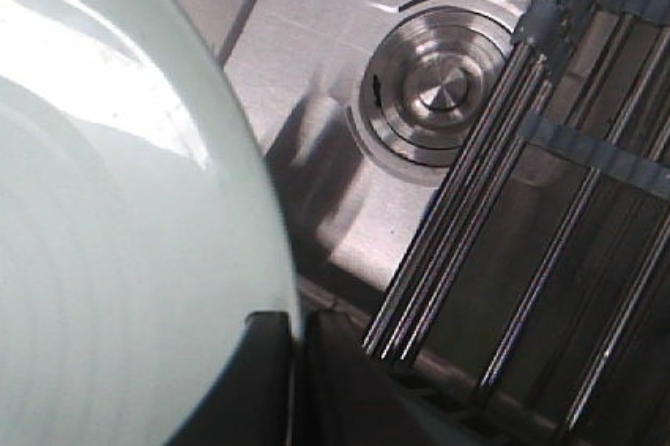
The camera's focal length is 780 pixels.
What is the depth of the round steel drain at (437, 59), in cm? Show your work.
True span ≈ 10.8 cm
Endpoints: (392, 151), (462, 10)
Apparent span = √((462 − 392)² + (151 − 10)²) = 157 px
Depth = focal length × true span / apparent span = 780 × 10.8 / 157 = 53.7 cm
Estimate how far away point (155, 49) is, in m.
0.15
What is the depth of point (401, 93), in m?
0.54
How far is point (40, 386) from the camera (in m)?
0.16
